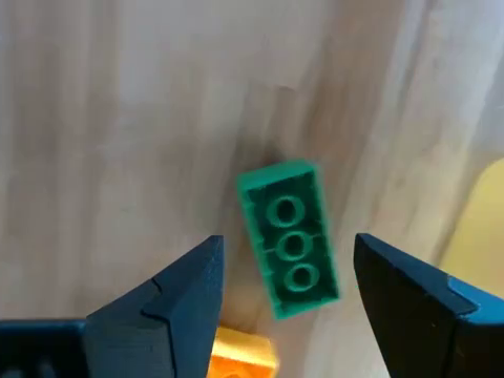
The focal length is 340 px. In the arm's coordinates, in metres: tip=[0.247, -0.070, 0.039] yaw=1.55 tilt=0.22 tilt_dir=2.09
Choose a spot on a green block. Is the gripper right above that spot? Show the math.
Green block: pixel (290, 257)
Going straight down, the gripper lands at: (272, 217)
Error right in the image ~ 0.008 m
Error up in the image ~ -0.018 m
Image right, in the arm's axes = (cos(yaw), sin(yaw)) = (cos(1.55), sin(1.55)) = (0.021, 1.000)
Image up, in the arm's axes = (-sin(yaw), cos(yaw)) = (-1.000, 0.021)
Move = error right * image right + error up * image up = 0.008 * (0.021, 1.000) + (-0.018) * (-1.000, 0.021) = (0.018, 0.008) m
New position = tip + move = (0.247, -0.070) + (0.018, 0.008) = (0.265, -0.062) m
Distance to move = sqrt(0.018**2 + 0.008**2) = 0.01970 m
Lined up (within 0.02 m)? 0.01970 < 0.02, so yes
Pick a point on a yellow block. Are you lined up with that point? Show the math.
Yellow block: pixel (246, 353)
Going straight down, the gripper lands at: (272, 217)
Error right in the image ~ -0.011 m
Error up in the image ~ -0.067 m
Image right, in the arm's axes = (cos(yaw), sin(yaw)) = (cos(1.55), sin(1.55)) = (0.021, 1.000)
Image up, in the arm's axes = (-sin(yaw), cos(yaw)) = (-1.000, 0.021)
Move = error right * image right + error up * image up = -0.011 * (0.021, 1.000) + (-0.067) * (-1.000, 0.021) = (0.067, -0.012) m
New position = tip + move = (0.247, -0.070) + (0.067, -0.012) = (0.314, -0.082) m
Distance to move = sqrt(0.067**2 + (-0.012)**2) = 0.068 m
Lined up (within 0.02 m)? 0.068 >= 0.02, so no
